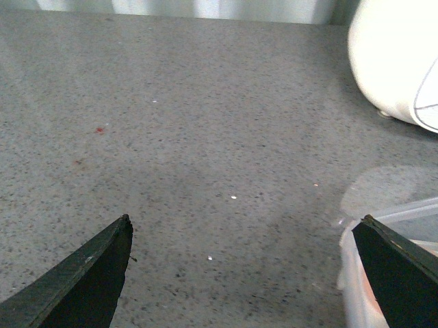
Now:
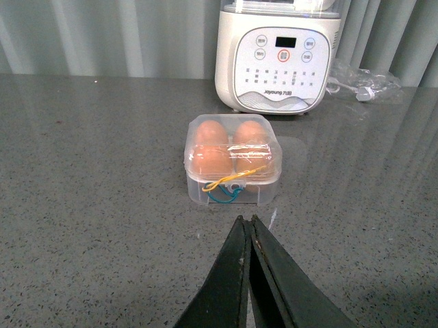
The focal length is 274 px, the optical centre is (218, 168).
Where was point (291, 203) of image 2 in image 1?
out of view
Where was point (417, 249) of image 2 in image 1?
out of view
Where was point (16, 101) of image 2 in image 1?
[43, 74]
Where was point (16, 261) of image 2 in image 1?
out of view
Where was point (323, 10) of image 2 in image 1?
out of view
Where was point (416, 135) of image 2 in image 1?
out of view
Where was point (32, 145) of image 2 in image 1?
[61, 192]
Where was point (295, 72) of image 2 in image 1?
out of view
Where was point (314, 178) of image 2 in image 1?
out of view
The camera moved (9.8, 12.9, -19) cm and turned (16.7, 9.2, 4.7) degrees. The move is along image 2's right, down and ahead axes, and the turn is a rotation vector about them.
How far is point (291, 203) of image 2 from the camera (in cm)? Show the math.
In image 1: out of view, so can't triangulate
Depth by eye ≈ 29.9 cm
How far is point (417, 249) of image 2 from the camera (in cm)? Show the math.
In image 1: out of view, so can't triangulate
Depth by eye ≈ 25.1 cm
